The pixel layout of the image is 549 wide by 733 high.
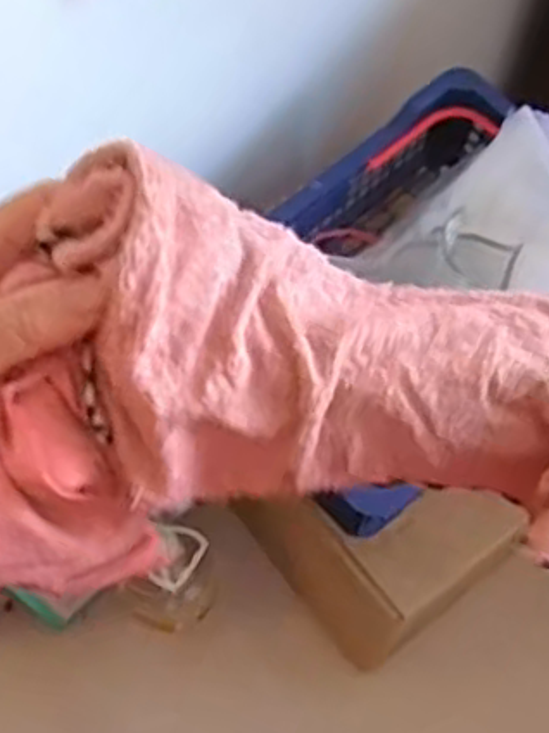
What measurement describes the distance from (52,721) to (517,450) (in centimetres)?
122.2

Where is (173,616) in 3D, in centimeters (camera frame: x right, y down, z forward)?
(-13.5, 33.4, 139.8)

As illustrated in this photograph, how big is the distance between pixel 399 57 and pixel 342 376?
30.98 inches

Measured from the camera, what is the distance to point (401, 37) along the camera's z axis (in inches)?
42.16

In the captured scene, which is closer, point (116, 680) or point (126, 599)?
point (126, 599)

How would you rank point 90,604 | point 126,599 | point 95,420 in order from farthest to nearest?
point 90,604 → point 126,599 → point 95,420

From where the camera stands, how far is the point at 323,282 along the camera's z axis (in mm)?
415

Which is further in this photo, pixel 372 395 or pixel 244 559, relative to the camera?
pixel 244 559

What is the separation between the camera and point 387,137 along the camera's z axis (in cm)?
97.1

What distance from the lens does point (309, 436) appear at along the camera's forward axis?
1.237 ft

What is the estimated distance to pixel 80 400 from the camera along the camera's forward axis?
14.60 inches

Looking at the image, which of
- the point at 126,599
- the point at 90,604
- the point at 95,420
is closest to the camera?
the point at 95,420

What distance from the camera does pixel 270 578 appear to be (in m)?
1.49

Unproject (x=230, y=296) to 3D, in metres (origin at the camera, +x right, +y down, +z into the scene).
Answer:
(-0.015, -0.024, 0.367)

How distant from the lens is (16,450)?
37.1 centimetres

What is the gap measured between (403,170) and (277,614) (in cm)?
71.1

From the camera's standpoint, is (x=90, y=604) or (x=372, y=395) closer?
(x=372, y=395)

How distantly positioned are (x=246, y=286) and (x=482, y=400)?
0.309ft

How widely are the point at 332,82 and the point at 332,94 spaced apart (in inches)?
0.47

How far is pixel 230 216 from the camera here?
1.219ft

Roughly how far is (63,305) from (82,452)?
5.6cm

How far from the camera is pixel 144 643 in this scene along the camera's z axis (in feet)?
4.84

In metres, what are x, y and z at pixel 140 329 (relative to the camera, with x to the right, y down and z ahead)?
(-0.044, -0.012, 0.351)
